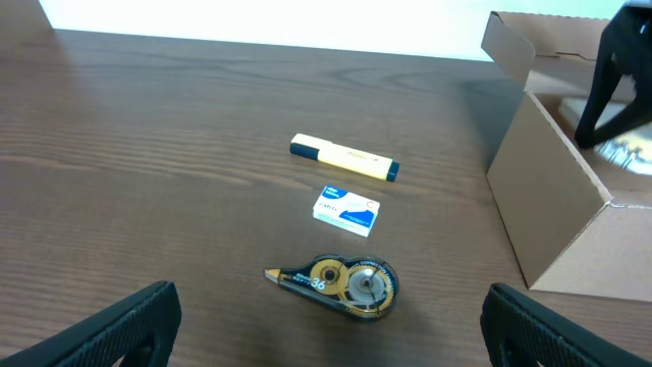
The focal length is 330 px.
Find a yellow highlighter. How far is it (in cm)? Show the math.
Position in the image: (309, 147)
Edge pixels: (292, 142), (396, 172)
Size in pixels = √((396 - 292)² + (172 - 142)²) = 108 px
Real size ≈ 11.4 cm
Depth = focal length · real size / size in pixels = 330 · 11.4 / 108 = 34.8 cm
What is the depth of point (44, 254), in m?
0.259
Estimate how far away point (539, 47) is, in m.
0.380
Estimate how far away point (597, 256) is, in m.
0.221
